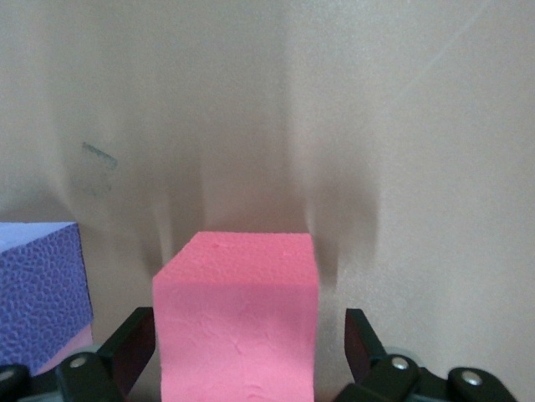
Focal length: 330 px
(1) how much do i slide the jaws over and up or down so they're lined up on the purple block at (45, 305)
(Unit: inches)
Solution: left by 3.8 inches, up by 0.6 inches
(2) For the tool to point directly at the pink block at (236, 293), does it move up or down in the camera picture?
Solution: up
